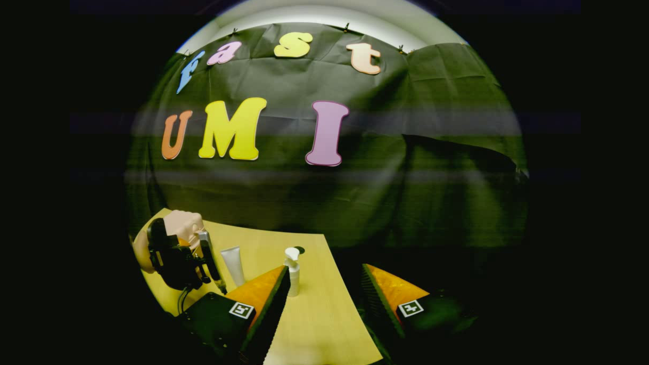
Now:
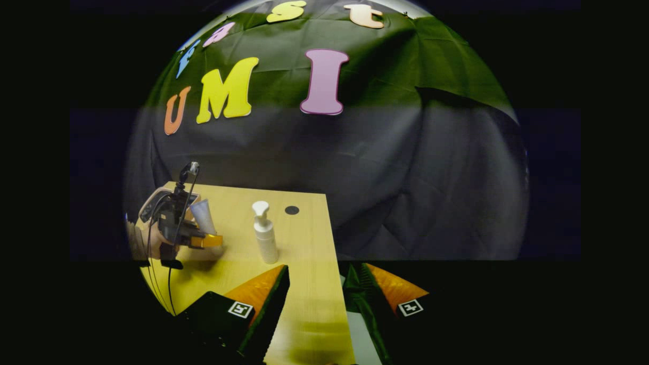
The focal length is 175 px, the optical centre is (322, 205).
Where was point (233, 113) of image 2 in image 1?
[239, 156]
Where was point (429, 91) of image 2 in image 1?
[414, 138]
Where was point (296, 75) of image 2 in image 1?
[302, 126]
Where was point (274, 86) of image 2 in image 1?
[282, 135]
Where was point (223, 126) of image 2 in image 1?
[227, 164]
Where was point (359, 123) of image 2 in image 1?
[354, 171]
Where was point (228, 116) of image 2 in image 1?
[234, 158]
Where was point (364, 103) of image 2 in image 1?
[359, 152]
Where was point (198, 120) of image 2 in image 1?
[201, 153]
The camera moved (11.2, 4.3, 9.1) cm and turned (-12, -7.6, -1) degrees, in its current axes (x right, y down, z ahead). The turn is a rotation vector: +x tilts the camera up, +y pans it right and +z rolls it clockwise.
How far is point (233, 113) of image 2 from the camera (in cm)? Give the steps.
In image 1: (239, 156)
Lens distortion: too large to triangulate
Depth by eye ≈ 59.1 cm
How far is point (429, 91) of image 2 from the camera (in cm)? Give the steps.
In image 1: (414, 138)
Lens distortion: too large to triangulate
Depth by eye ≈ 56.5 cm
